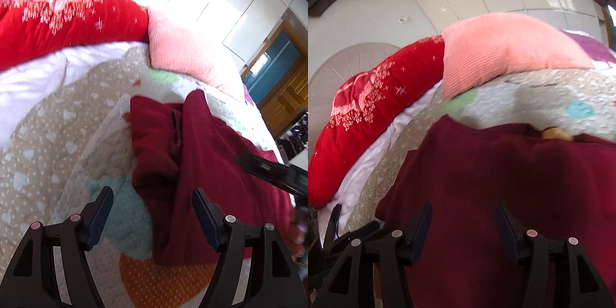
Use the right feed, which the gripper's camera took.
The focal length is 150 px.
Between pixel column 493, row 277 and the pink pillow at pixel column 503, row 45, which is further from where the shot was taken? Looks like the pink pillow at pixel column 503, row 45.
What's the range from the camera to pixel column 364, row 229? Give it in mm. Close to 171 mm.
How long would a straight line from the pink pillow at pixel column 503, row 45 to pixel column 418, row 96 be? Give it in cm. I'd say 33.9 cm.
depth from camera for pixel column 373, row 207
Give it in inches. Around 9.4 in.
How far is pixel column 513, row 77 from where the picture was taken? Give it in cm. Around 29.8 cm.
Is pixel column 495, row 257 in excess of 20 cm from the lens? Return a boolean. False
